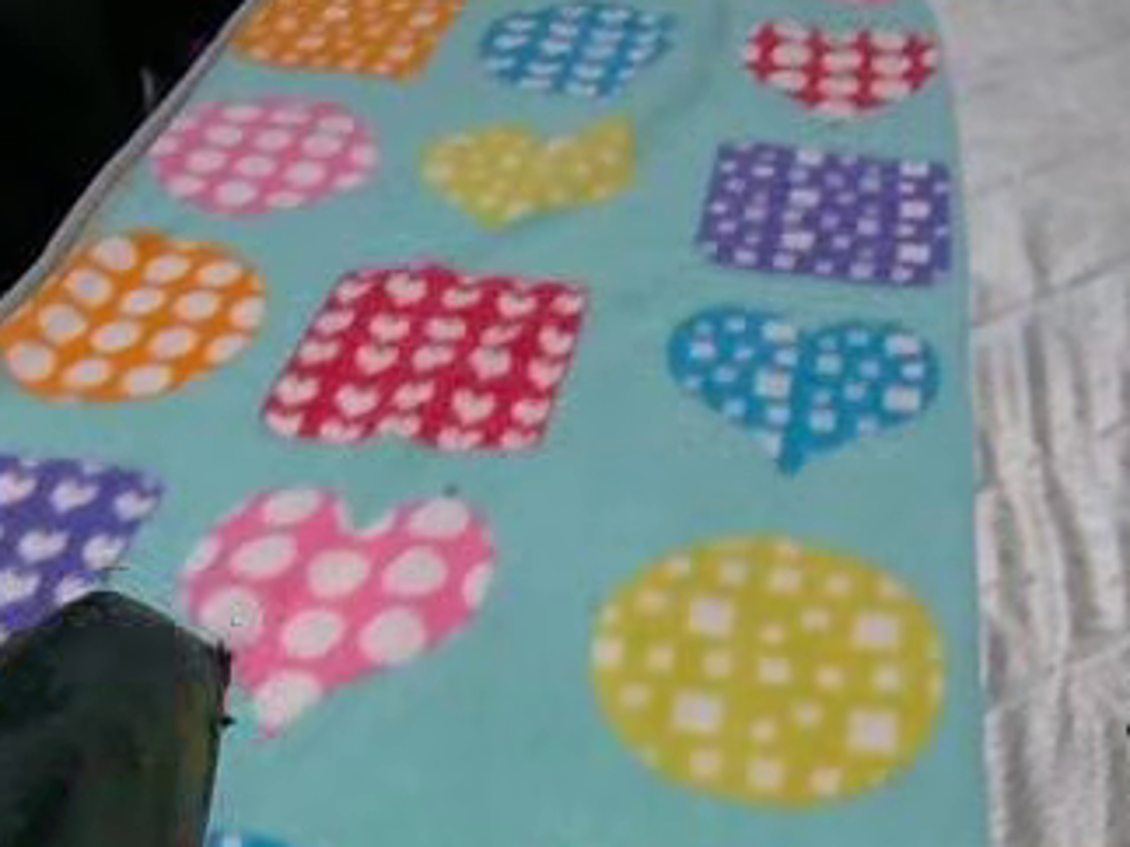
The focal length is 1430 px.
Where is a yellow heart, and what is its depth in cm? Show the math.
Position in the image: (509, 173)
Endpoints: (428, 180), (634, 168)
Span in the image = sqrt((634 - 428)**2 + (180 - 168)**2) = 206 px
Real span ~ 11.4 cm
Depth = focal length * real span / span in the image = 1430 * 11.4 / 206 = 79.1 cm
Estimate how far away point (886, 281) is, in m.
0.719
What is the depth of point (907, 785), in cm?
49.4
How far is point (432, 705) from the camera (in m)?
0.522
